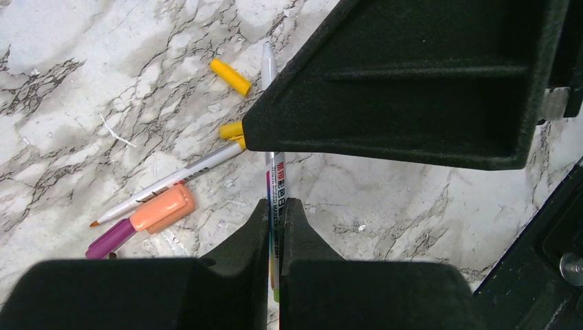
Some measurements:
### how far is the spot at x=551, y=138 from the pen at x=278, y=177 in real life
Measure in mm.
328 mm

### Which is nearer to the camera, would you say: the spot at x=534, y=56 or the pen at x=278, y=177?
the spot at x=534, y=56

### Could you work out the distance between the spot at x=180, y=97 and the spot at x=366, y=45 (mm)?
214 mm

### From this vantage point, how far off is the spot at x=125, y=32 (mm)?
263 mm

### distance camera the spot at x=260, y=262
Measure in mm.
73 mm

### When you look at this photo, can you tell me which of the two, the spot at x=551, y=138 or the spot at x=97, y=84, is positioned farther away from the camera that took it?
the spot at x=551, y=138

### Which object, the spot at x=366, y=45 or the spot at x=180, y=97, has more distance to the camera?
the spot at x=180, y=97

